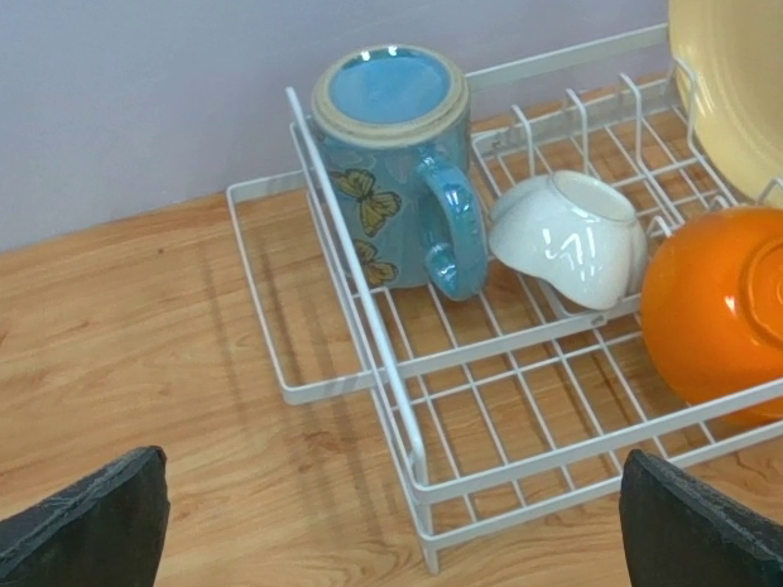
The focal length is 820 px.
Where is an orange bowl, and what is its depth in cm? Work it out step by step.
Pixel: (753, 309)
Edge pixels: (723, 212), (776, 378)
Apparent span = √((776 - 723)² + (378 - 212)²) = 174 px
True span ≈ 8.8 cm
Depth = focal length × true span / apparent span = 820 × 8.8 / 174 = 41.5 cm
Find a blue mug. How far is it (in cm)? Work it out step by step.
Pixel: (393, 91)
Edge pixels: (383, 45), (412, 286)
Apparent span = √((412 - 383)² + (286 - 45)²) = 243 px
True span ≈ 13.7 cm
Depth = focal length × true span / apparent span = 820 × 13.7 / 243 = 46.2 cm
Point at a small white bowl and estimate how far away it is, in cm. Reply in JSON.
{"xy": [567, 236], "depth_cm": 43.6}
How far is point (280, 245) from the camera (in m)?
0.59
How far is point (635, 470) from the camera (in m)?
0.14
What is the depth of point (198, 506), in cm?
48.0
